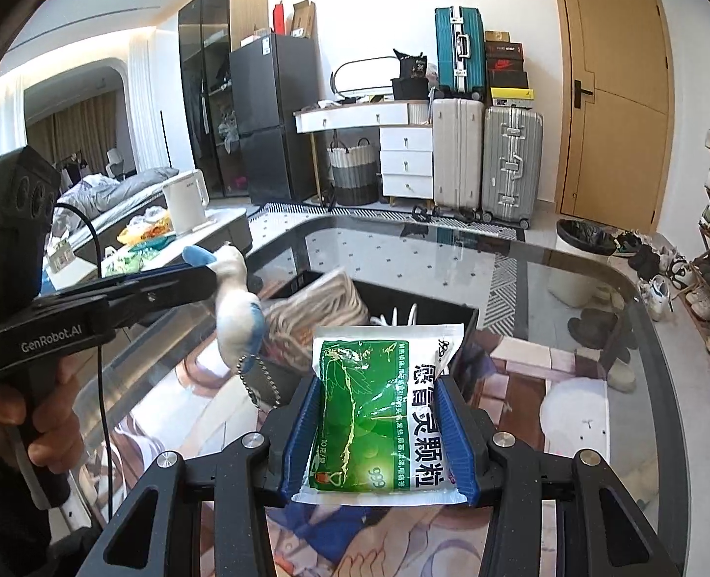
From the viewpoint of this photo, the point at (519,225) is 1.6m away.
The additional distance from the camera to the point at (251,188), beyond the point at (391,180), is 0.5m.
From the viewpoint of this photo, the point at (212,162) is 2.6m away.
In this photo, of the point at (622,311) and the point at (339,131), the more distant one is the point at (339,131).
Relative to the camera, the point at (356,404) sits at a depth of 0.1m.
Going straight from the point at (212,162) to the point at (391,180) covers 1.9m.
